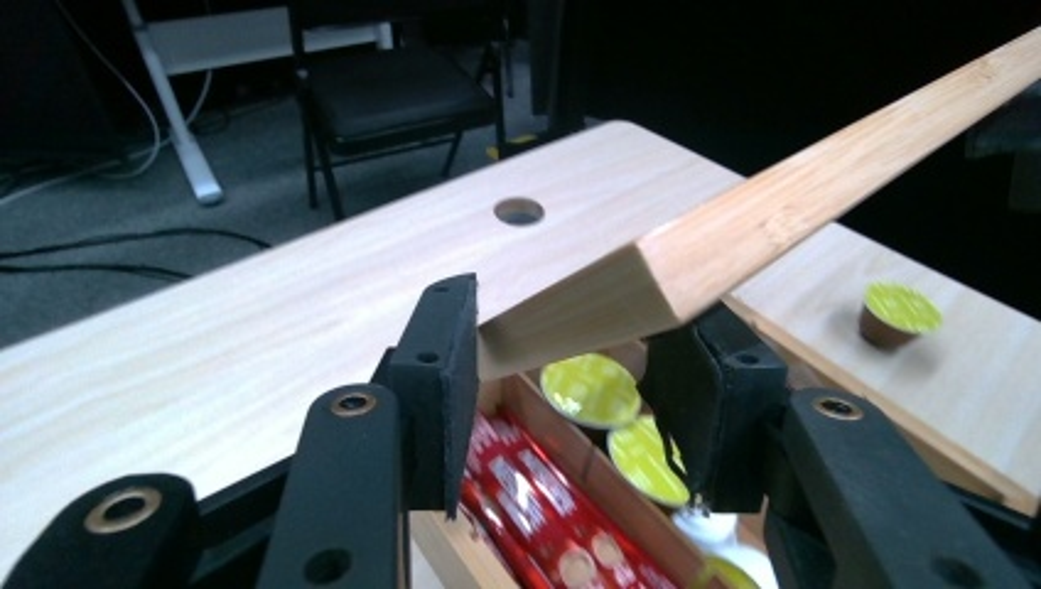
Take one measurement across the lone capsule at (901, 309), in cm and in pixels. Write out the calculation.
Physical span ≈ 5.1 cm
Edge pixels: (901, 283), (901, 347)
Apparent span = 347 - 283 = 64 px
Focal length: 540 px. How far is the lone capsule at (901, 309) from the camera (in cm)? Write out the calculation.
Distance = focal length × physical span / apparent span = 540 × 5.1 / 64 = 43.0 cm
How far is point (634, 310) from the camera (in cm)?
7.7
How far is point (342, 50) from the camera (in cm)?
191.2
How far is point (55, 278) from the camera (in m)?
1.300
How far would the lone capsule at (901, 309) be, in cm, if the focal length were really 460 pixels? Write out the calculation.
Distance = focal length × physical span / apparent span = 460 × 5.1 / 64 = 36.7 cm
